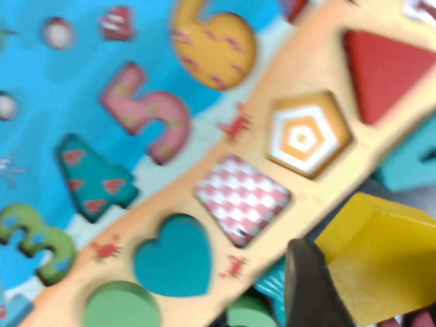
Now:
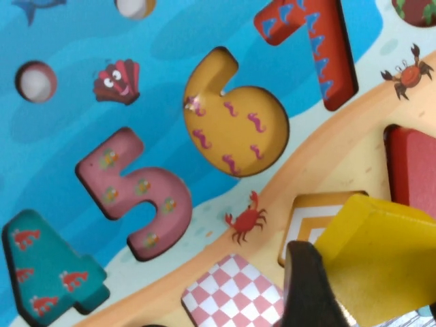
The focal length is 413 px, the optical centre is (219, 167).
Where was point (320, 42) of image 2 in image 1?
out of view
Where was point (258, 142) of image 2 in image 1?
[237, 60]
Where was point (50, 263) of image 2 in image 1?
[93, 173]
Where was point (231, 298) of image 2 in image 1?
[233, 190]
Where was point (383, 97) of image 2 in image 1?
[336, 7]
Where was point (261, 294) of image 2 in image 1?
[258, 186]
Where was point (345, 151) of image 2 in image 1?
[310, 57]
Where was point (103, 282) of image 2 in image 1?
[134, 184]
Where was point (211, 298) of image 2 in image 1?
[217, 190]
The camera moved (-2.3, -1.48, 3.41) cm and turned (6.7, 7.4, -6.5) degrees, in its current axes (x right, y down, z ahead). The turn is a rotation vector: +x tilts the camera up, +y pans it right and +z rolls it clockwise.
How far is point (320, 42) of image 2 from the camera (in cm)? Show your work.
In image 1: out of view, so can't triangulate
Estimated depth ≈ 12.9 cm
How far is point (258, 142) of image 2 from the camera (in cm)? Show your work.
In image 1: (237, 60)
Lens distortion: small
Corrected for the turn = (237, 60) rotated by (-6.7, -7.4, 6.5) degrees = (193, 110)
Parallax in x = 193 − 258 = -65 px
Pixels from centre = 193 − 219 = -26 px
Depth = (focal length × move right − pixels from centre × move ahead) / parallax = (413 × (-2.3) − (-26) × 3.41) / (-65) = (-949.9 − (-88.66)) / (-65) = -861.24 / (-65) = 13.2 cm
